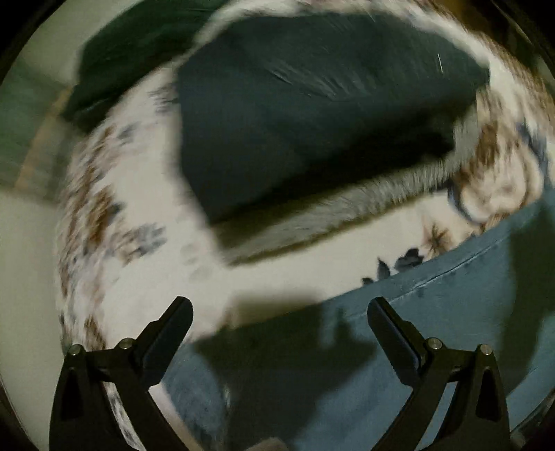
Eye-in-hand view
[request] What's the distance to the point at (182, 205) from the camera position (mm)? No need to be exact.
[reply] 252 mm.
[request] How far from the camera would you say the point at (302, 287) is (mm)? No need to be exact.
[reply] 184 mm.
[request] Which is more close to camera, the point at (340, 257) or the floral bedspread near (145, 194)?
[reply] The point at (340, 257).
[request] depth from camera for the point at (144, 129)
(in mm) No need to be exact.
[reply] 342 mm.
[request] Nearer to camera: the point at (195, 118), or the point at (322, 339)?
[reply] The point at (195, 118).
